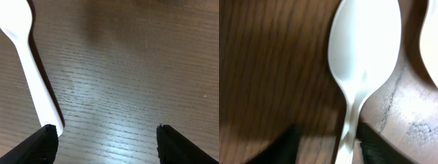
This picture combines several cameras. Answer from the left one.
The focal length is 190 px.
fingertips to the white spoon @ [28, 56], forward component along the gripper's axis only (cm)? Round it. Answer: 9 centimeters
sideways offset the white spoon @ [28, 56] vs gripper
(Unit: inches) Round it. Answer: 3 inches left
